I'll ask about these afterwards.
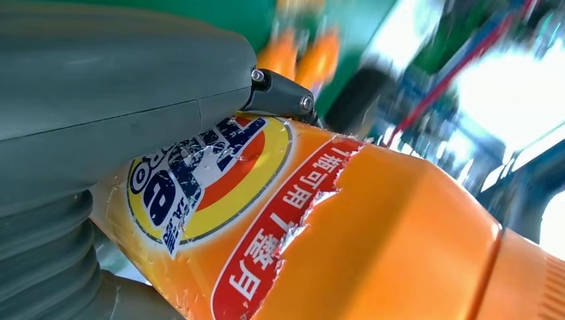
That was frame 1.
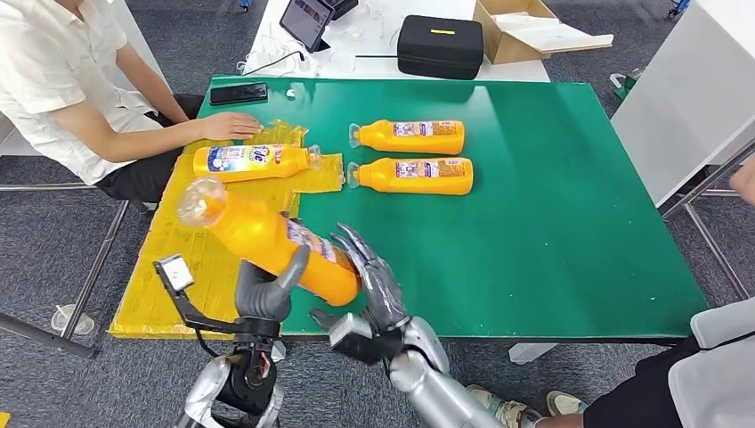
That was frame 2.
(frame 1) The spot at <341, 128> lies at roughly 81.7cm from the camera.
